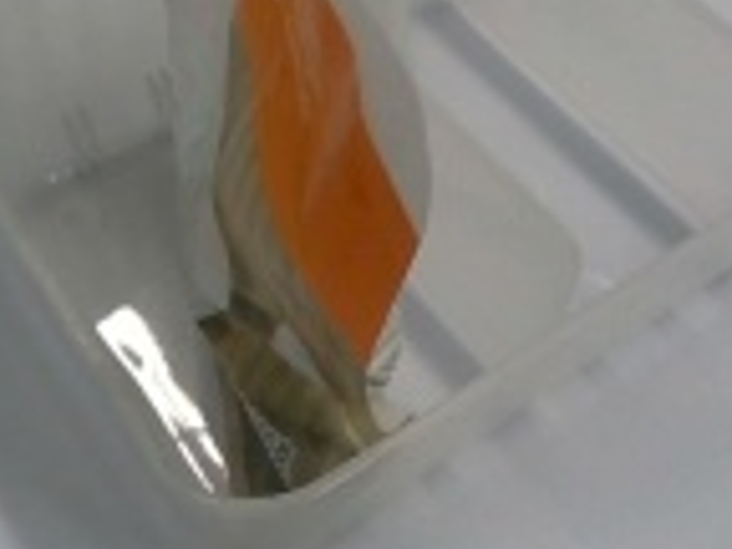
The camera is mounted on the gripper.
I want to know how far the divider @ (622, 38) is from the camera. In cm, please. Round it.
29 cm.

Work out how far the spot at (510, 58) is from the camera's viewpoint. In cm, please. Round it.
33 cm.

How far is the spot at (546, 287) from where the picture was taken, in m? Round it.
0.28 m.

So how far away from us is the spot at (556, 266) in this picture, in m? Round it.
0.29 m.

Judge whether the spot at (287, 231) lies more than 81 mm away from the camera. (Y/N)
Y.

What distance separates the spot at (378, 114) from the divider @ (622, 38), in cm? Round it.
16 cm.

